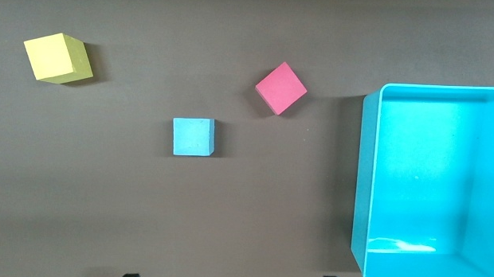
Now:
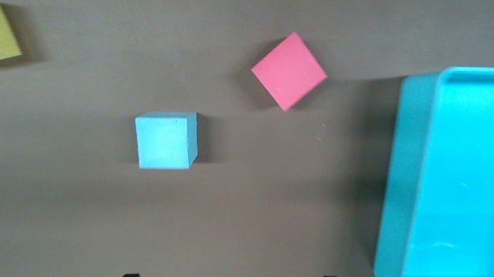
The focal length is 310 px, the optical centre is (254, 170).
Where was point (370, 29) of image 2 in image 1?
[339, 63]
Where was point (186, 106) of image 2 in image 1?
[208, 114]
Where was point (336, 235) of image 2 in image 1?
[320, 217]
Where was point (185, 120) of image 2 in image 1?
[208, 120]
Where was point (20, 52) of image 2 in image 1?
[92, 75]
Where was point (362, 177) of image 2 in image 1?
[338, 170]
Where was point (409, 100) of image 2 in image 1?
[367, 110]
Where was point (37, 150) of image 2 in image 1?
[94, 146]
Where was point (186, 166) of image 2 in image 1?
[207, 154]
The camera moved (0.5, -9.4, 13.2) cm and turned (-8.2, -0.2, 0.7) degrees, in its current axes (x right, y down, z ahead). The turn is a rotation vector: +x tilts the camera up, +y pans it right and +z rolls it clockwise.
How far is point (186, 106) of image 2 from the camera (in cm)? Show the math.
In image 1: (208, 114)
Lens distortion: small
Corrected for the turn = (208, 114) rotated by (8.2, 0.2, -0.7) degrees = (206, 67)
Parallax in y = 67 - 106 = -39 px
Pixels from centre = 67 - 170 = -103 px
Depth = (focal length * move down - pixels from centre * move ahead) / parallax = (310 * (-9.4) - (-103) * 13.2) / (-39) = (-2914 - (-1359.6)) / (-39) = -1554.4 / (-39) = 39.9 cm
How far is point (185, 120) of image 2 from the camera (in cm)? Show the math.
In image 1: (208, 120)
Lens distortion: small
Corrected for the turn = (208, 120) rotated by (8.2, 0.2, -0.7) degrees = (207, 74)
Parallax in y = 74 - 120 = -46 px
Pixels from centre = 74 - 170 = -96 px
Depth = (focal length * move down - pixels from centre * move ahead) / parallax = (310 * (-9.4) - (-96) * 13.2) / (-46) = (-2914 - (-1267.2)) / (-46) = -1646.8 / (-46) = 35.8 cm
